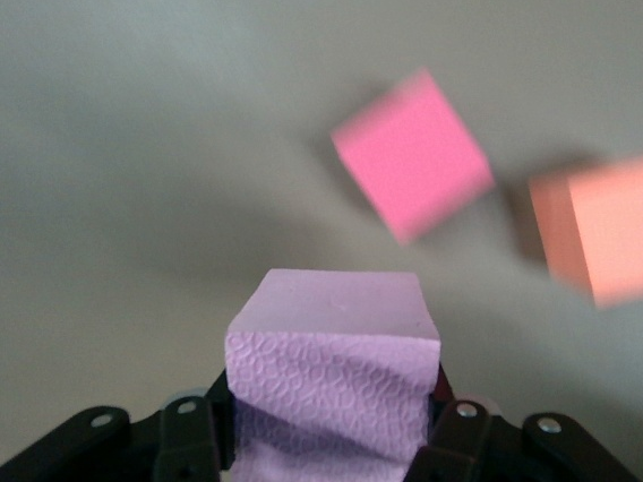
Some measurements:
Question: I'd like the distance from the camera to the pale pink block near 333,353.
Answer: Around 11.7 centimetres

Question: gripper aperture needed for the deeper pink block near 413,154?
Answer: Around 6.1 centimetres

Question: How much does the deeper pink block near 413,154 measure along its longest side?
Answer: Around 8.8 centimetres

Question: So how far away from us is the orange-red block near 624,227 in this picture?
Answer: Around 21.8 centimetres

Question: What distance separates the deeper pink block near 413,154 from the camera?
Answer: Around 22.4 centimetres

